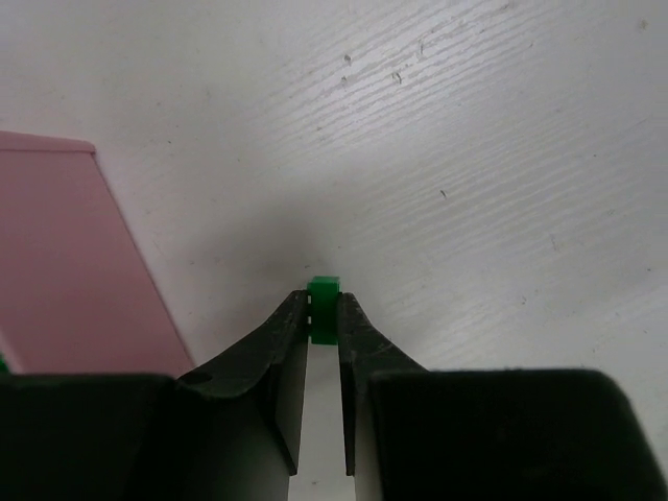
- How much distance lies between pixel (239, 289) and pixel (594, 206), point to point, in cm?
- 13.9 cm
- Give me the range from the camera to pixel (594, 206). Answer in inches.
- 6.0 in
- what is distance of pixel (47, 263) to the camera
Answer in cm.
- 9.9 cm
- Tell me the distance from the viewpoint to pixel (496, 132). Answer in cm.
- 14.7 cm
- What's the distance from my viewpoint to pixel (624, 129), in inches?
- 5.7 in
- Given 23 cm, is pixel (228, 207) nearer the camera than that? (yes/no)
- yes
